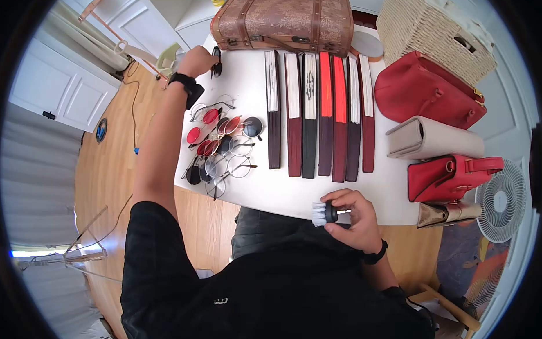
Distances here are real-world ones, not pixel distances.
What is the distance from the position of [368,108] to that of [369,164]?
0.444ft

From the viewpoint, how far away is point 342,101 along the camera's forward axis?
0.370 metres

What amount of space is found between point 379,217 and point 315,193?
0.546ft

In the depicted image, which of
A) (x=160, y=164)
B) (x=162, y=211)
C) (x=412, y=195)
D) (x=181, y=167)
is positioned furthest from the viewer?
(x=181, y=167)

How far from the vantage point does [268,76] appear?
0.405m

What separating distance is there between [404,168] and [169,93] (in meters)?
0.548

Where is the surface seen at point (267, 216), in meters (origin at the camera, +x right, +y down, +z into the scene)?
(-0.011, 0.136, 0.501)

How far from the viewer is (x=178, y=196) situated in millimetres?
1149

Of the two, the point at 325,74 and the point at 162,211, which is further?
the point at 325,74

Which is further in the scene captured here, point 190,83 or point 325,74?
point 325,74

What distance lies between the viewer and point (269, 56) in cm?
40.7

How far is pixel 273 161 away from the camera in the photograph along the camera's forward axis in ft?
1.264

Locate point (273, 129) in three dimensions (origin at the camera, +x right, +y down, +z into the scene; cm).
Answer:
(0.5, -9.0, 39.5)

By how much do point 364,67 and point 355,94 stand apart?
100mm

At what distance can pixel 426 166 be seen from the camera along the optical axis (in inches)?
11.09

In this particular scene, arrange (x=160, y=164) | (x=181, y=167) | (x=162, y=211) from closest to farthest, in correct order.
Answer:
(x=162, y=211)
(x=160, y=164)
(x=181, y=167)

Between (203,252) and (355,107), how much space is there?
4.046 ft

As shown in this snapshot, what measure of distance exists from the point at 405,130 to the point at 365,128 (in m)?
0.112

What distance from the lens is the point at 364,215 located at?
0.278 metres

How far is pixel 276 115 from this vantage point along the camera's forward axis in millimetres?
396

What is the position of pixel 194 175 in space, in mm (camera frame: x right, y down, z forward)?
(-191, 15, 417)

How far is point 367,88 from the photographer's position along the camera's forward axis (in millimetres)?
362

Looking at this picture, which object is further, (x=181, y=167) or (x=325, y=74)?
(x=181, y=167)
